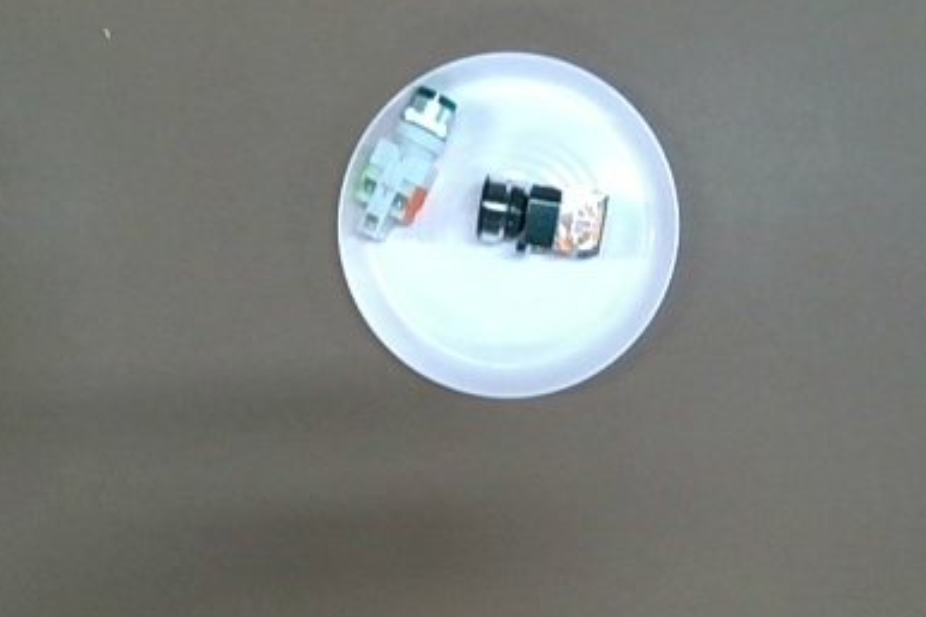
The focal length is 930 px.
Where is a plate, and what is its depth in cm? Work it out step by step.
Position in the image: (497, 320)
Endpoints: (508, 54), (508, 397)
Size in the image = 397 - 54 = 343 px
Physical size ≈ 18.5 cm
Distance = focal length * physical size / size in the image = 930 * 18.5 / 343 = 50.2 cm
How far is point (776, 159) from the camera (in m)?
0.504
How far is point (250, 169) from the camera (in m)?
0.519
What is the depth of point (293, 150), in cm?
51.7
